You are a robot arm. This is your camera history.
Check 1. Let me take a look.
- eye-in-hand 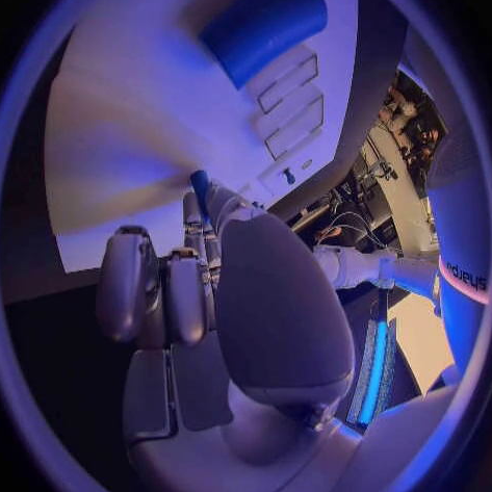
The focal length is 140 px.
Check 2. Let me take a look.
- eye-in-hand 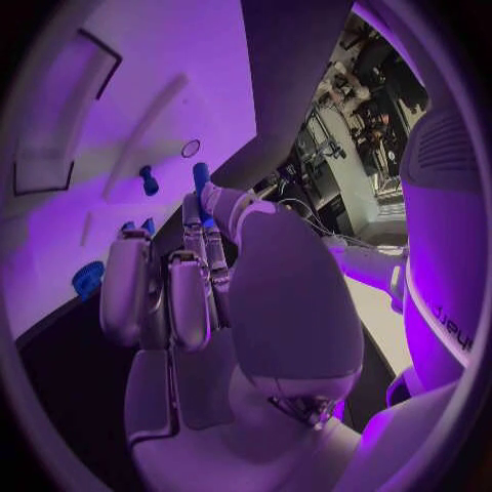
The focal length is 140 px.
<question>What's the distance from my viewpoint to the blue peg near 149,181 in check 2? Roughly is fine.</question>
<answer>About 0.10 meters</answer>
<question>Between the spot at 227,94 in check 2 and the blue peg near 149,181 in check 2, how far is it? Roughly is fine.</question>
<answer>About 0.10 meters</answer>
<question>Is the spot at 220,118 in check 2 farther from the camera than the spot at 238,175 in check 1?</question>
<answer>Nope</answer>
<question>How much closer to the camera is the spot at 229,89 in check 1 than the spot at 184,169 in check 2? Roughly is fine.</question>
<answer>0.08 meters</answer>
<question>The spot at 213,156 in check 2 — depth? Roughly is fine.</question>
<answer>About 0.18 meters</answer>
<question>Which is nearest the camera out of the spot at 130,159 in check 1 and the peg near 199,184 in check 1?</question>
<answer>The spot at 130,159 in check 1</answer>
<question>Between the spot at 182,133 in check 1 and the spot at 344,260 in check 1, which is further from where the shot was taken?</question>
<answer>The spot at 344,260 in check 1</answer>
